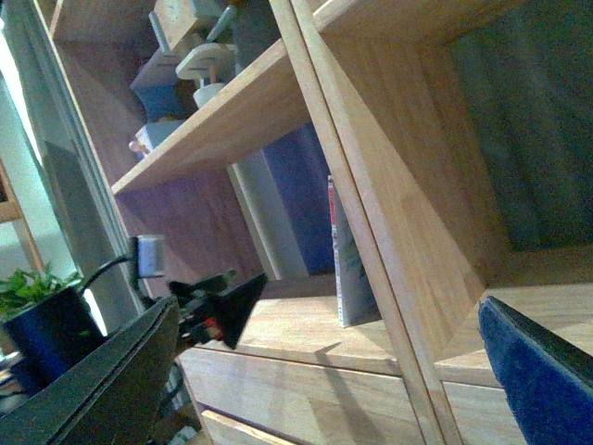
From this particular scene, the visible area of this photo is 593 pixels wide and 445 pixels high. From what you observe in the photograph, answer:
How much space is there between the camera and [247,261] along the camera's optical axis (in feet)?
2.907

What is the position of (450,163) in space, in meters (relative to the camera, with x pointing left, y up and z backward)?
(-0.187, 0.076, -0.446)

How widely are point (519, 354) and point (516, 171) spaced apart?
2.186 feet

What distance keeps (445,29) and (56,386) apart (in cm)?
49.4

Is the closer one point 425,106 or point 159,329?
point 159,329

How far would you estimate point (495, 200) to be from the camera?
526mm

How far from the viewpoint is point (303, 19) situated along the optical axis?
312mm

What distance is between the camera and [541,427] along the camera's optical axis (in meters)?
0.079

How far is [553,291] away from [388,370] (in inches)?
7.61

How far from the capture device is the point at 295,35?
32.0 cm

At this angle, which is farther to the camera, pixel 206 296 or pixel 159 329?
pixel 206 296

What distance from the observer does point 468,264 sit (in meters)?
0.427

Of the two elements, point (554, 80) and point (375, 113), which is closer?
point (375, 113)

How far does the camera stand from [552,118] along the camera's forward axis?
565mm

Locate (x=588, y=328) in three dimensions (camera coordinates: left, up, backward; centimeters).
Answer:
(-24.6, -8.6, -30.7)

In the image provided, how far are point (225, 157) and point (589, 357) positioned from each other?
2.346 feet

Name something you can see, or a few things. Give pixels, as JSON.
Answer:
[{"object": "potted plant", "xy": [41, 314]}]

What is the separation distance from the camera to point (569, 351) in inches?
2.98
